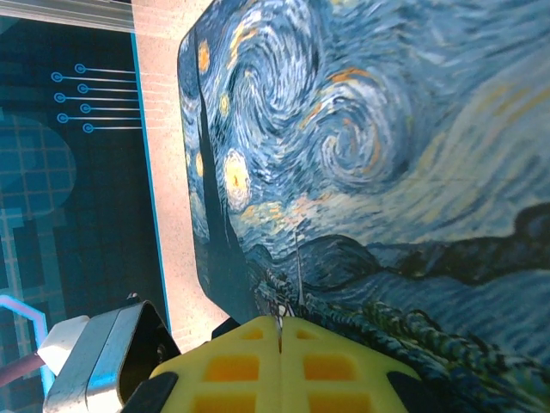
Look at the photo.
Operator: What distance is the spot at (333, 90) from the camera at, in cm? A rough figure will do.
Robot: 7
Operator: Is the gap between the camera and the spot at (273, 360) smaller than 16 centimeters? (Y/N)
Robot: Y
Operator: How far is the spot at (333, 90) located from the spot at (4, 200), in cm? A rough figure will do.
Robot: 68
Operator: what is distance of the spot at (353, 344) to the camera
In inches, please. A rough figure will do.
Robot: 3
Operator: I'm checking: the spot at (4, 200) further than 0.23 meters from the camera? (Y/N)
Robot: Y
